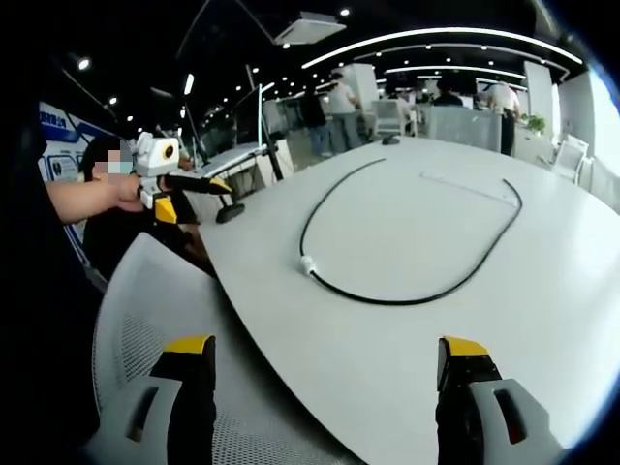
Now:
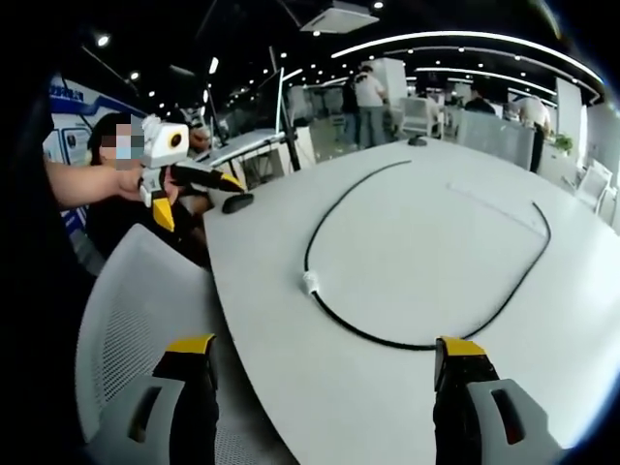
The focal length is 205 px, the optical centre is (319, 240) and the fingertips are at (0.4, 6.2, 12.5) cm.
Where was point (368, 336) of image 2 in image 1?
[363, 299]
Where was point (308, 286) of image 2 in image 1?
[306, 268]
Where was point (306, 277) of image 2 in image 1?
[303, 261]
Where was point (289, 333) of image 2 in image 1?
[294, 308]
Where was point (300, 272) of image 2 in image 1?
[297, 258]
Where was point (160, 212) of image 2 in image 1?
[163, 209]
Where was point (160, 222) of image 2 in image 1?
[163, 218]
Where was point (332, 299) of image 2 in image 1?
[329, 275]
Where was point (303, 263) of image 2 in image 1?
[299, 250]
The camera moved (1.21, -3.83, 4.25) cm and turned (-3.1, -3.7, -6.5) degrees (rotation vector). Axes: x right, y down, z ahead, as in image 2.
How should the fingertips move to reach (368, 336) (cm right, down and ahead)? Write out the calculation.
Match in image 1: (363, 299)
Lens distortion: too large to triangulate
Depth by eye: about 20.7 cm
Right of the camera: about 5.5 cm
Down from the camera: about 10.8 cm
From the fingertips = (right, down, depth) - fingertips = (5.5, 10.8, 20.7) - (0.4, 6.2, 12.5) = (5.1, 4.6, 8.2) cm
Between the fingers? no
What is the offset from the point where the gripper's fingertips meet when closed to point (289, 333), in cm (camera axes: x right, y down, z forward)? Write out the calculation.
Match in image 1: (294, 308)
Lens distortion: too large to triangulate
Depth by eye: about 23.0 cm
Right of the camera: about -3.7 cm
Down from the camera: about 11.4 cm
From the fingertips = (right, down, depth) - fingertips = (-3.7, 11.4, 23.0) - (0.4, 6.2, 12.5) = (-4.1, 5.2, 10.5) cm
Between the fingers? no
